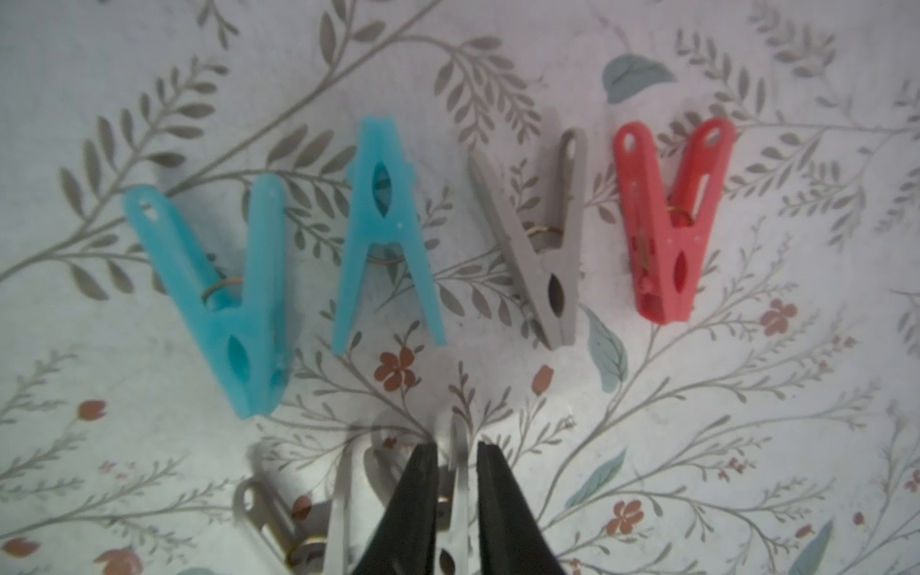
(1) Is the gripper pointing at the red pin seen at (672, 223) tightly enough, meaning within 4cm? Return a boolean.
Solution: false
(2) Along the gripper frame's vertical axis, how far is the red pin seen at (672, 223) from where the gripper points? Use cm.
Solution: 5.9 up
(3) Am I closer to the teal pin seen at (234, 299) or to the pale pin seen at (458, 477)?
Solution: pale pin
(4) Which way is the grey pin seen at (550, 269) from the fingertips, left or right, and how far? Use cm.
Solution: 2.5 right
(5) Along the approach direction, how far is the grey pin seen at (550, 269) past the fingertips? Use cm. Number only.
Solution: 1.8
